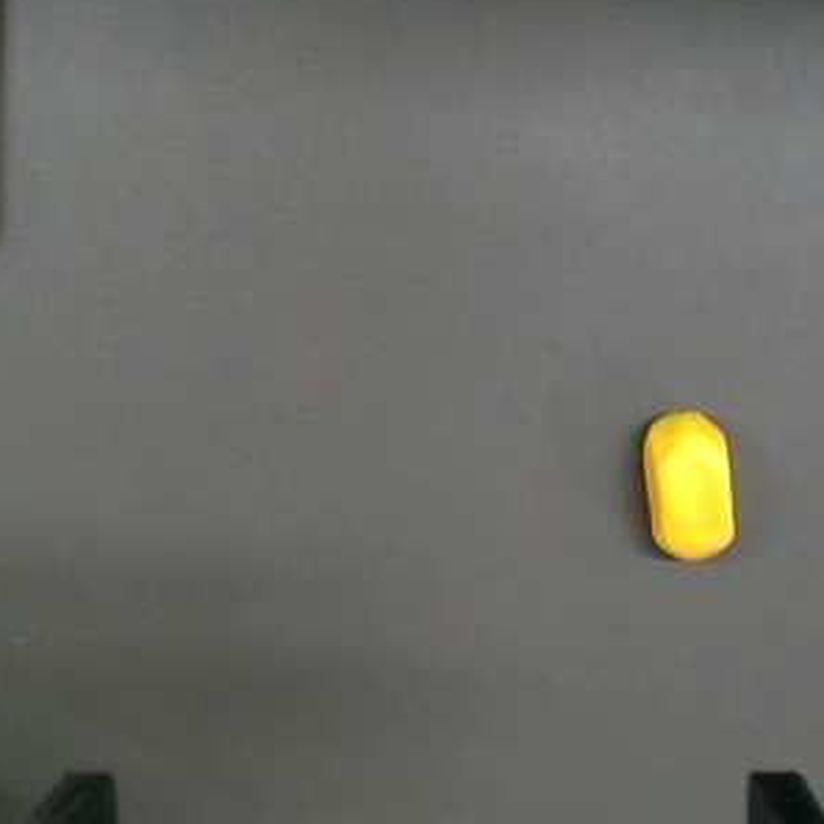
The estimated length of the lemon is 8.2 centimetres.
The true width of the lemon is 4.6 centimetres.
